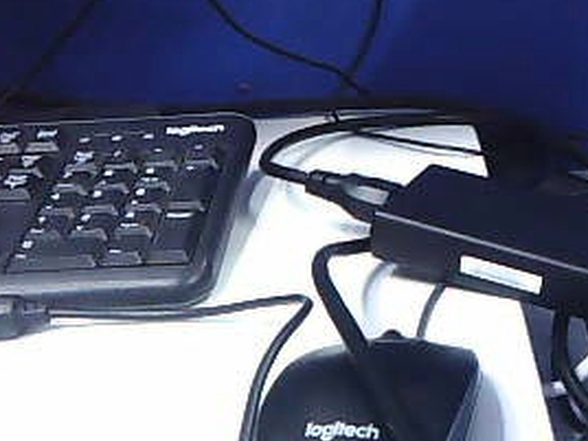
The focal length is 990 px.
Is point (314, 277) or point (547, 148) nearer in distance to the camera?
point (314, 277)

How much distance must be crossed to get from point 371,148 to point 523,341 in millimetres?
224

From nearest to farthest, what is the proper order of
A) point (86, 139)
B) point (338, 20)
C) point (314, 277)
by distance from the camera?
point (314, 277)
point (86, 139)
point (338, 20)

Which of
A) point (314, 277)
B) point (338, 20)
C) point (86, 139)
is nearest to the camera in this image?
point (314, 277)

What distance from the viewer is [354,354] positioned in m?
0.295

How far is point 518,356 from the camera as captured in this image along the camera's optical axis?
0.349m

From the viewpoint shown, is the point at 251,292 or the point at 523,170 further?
the point at 523,170

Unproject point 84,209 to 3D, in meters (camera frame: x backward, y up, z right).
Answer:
(-0.454, 0.005, -0.092)

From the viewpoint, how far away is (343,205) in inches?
17.17

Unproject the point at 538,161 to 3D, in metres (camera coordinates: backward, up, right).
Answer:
(-0.577, 0.035, 0.144)

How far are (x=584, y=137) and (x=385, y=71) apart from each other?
0.139 meters

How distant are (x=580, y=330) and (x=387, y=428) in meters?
0.159

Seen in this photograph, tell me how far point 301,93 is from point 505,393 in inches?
14.16

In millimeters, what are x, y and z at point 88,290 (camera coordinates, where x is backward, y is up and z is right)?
(-409, -28, -81)

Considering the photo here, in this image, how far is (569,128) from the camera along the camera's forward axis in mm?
649

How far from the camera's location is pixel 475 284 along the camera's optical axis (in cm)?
38.7

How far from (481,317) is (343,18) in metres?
0.307

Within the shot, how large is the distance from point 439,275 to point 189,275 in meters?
0.101

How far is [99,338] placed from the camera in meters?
0.399

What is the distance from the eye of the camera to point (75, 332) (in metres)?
0.405

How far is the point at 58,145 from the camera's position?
51.1 cm

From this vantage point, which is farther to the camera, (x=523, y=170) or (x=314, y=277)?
(x=523, y=170)

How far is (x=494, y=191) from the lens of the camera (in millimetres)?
420
